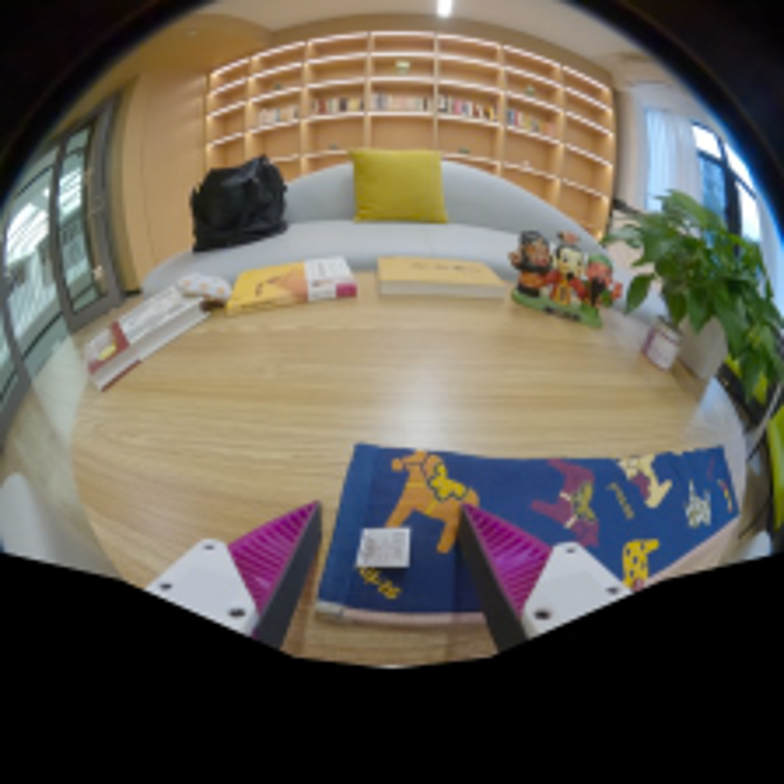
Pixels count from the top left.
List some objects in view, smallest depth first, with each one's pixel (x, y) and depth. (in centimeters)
- blue patterned cloth: [638, 516]; 17.7 cm
- colorful cartoon figurine: [600, 281]; 39.6 cm
- colorful cartoon figurine: [533, 260]; 41.8 cm
- colorful cartoon figurine: [565, 281]; 43.0 cm
- yellow book: [285, 285]; 44.1 cm
- yellow book: [397, 274]; 45.6 cm
- black leather bag: [243, 204]; 80.7 cm
- yellow pillow: [404, 187]; 108.5 cm
- light gray sofa: [488, 215]; 121.7 cm

